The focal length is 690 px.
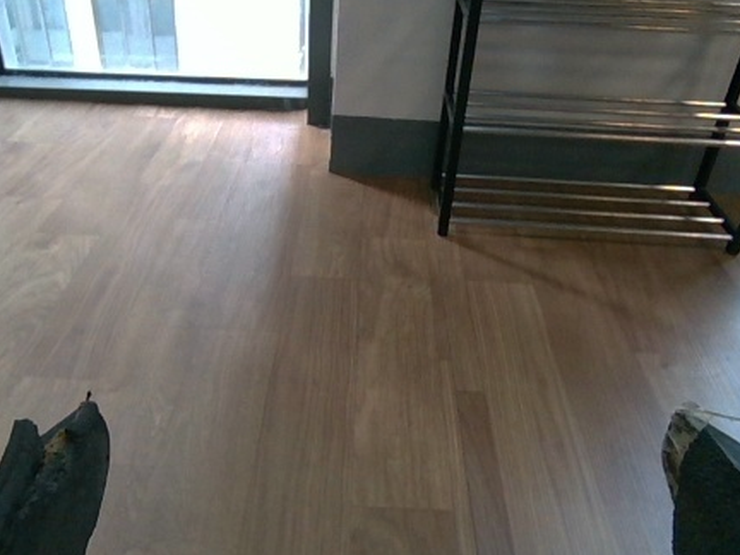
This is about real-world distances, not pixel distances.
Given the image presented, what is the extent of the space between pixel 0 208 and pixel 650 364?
3.562 ft

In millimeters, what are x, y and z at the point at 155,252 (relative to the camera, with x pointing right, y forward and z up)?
(-344, 1070, 40)

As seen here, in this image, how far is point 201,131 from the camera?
154.0 cm

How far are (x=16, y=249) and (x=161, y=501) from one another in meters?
0.595

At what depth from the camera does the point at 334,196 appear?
4.158 feet

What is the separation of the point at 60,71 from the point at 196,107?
1.265 feet

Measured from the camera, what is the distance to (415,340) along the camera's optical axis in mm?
906

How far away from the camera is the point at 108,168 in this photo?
134.3cm

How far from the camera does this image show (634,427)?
796 mm

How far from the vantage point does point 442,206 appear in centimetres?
114.4

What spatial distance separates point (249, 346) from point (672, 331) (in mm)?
570

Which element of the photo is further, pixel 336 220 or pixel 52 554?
pixel 336 220

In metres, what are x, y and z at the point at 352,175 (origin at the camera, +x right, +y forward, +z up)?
(-0.037, 1.355, 0.201)

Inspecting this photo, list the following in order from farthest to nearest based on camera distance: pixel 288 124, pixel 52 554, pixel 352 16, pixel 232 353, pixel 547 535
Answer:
pixel 288 124, pixel 352 16, pixel 232 353, pixel 547 535, pixel 52 554

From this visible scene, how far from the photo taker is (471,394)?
82.5cm

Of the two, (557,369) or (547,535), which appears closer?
(547,535)

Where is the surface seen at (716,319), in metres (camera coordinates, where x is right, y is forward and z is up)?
(0.481, 0.984, -0.059)

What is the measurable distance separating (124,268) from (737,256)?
3.185 ft

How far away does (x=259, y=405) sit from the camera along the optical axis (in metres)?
0.793

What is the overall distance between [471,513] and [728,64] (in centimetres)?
97.2

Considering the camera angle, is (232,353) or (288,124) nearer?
(232,353)

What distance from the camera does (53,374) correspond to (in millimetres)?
810

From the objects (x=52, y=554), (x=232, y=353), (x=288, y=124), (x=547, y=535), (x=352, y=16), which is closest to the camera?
(x=52, y=554)
